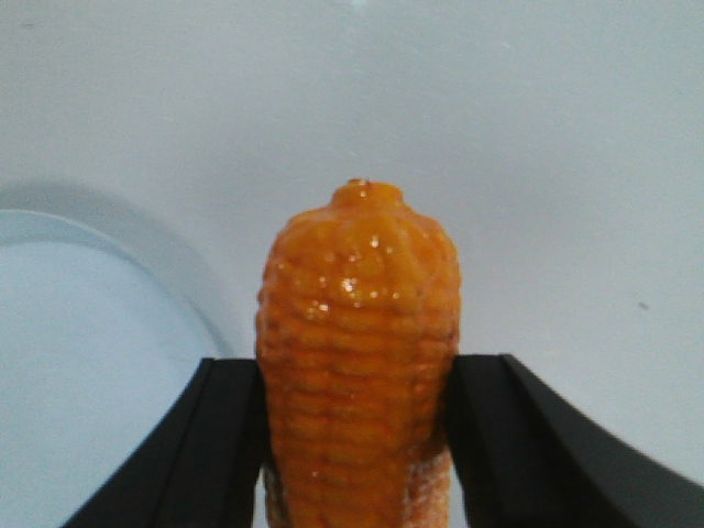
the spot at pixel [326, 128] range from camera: 0.210 meters
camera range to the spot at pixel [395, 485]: 0.099 meters
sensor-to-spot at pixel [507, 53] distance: 0.199 meters
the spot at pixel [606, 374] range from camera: 0.199 meters
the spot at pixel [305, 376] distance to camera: 0.097 meters
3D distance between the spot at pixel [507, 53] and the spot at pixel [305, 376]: 0.154 meters
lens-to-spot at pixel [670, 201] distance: 0.193 meters
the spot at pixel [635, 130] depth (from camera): 0.194 meters
